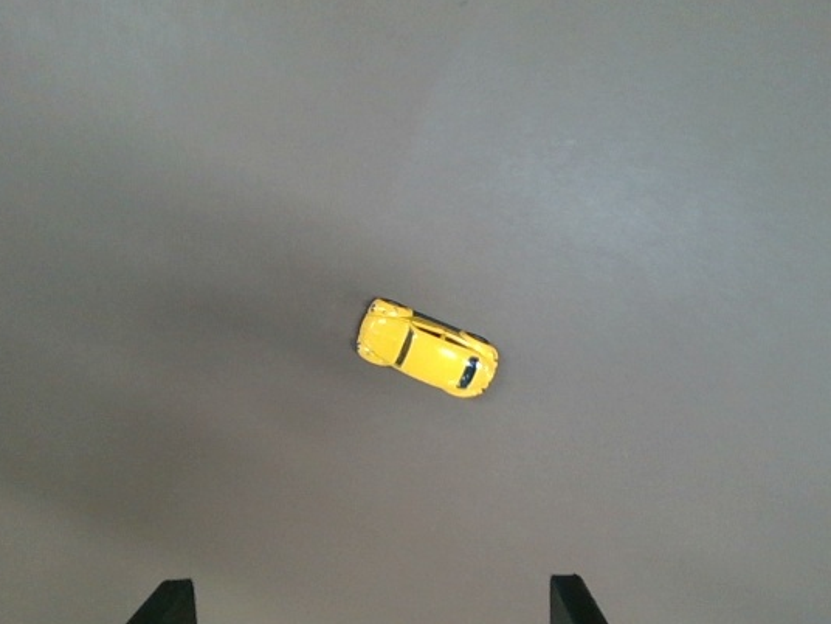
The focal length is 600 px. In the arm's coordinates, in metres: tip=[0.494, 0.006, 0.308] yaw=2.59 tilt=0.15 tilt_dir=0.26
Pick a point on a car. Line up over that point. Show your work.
Car: pixel (427, 348)
Where the gripper would land: (434, 366)
Error right in the image ≈ -0.005 m
Error up in the image ≈ 0.012 m
Image right, in the arm's axes = (cos(yaw), sin(yaw)) = (cos(2.59), sin(2.59)) = (-0.852, 0.524)
Image up, in the arm's axes = (-sin(yaw), cos(yaw)) = (-0.524, -0.852)
Move = error right * image right + error up * image up = -0.005 * (-0.852, 0.524) + 0.012 * (-0.524, -0.852) = (-0.002, -0.013) m
Target = tip + move = (0.494, 0.006) + (-0.002, -0.013) = (0.492, -0.007) m
Length of the move = sqrt((-0.002)^2 + (-0.013)^2) = 0.013 m
Lined up already (within 0.02 m)? 0.013 < 0.02, so yes
